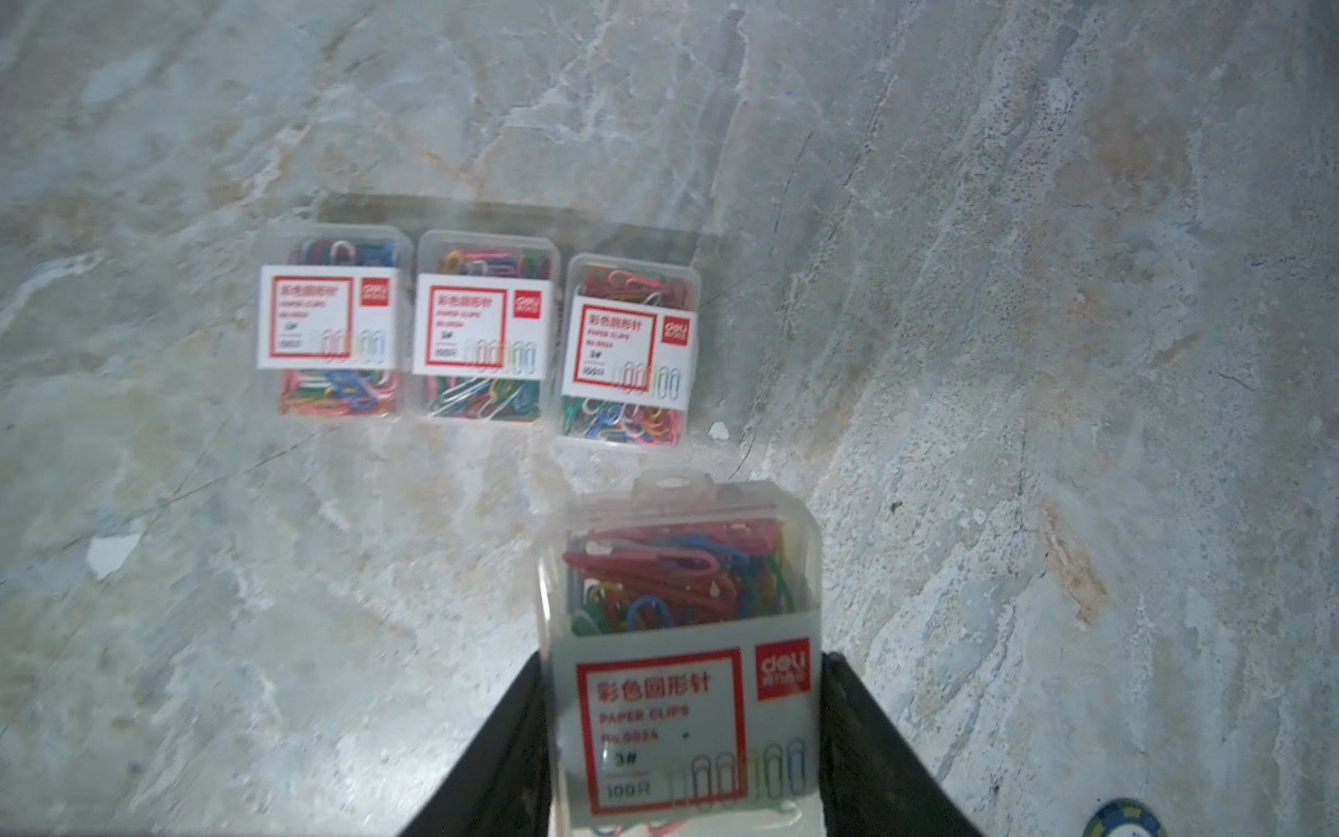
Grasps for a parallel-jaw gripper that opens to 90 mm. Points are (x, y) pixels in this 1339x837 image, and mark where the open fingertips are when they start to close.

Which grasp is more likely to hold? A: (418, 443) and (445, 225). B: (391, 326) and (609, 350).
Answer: A

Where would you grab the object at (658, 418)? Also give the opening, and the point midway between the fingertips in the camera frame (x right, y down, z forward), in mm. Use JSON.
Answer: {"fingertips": [[483, 455], [510, 224]], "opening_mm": 90, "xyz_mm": [-75, -29, 194]}

